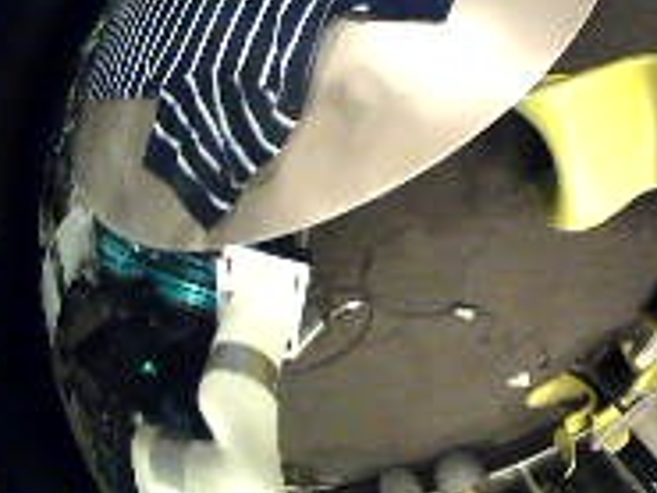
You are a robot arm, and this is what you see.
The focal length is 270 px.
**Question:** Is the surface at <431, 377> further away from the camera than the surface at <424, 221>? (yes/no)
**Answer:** yes

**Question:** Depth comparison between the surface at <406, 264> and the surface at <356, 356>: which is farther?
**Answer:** the surface at <356, 356>

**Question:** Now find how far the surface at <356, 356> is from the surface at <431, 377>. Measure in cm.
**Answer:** around 53 centimetres

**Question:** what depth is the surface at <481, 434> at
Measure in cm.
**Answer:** around 204 centimetres

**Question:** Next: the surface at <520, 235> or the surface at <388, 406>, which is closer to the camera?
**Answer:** the surface at <520, 235>

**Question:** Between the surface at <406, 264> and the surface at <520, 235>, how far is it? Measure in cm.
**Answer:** around 58 centimetres

